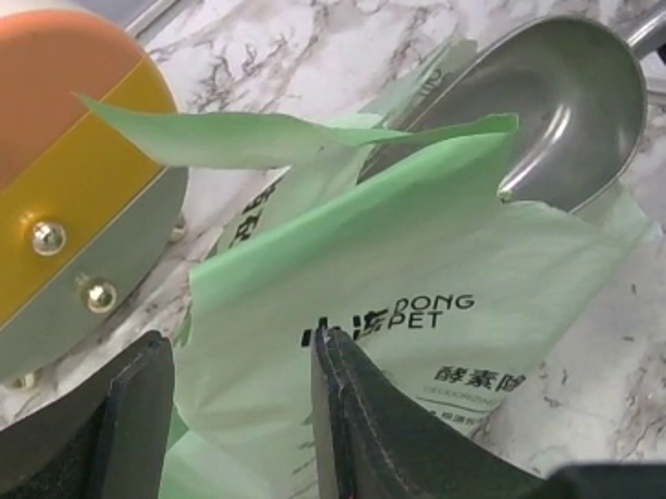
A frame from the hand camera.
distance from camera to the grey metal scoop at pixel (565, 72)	29.4 centimetres
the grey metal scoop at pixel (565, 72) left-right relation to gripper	right
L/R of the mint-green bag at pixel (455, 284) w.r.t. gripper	right
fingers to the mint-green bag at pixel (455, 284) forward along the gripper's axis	7.6 centimetres
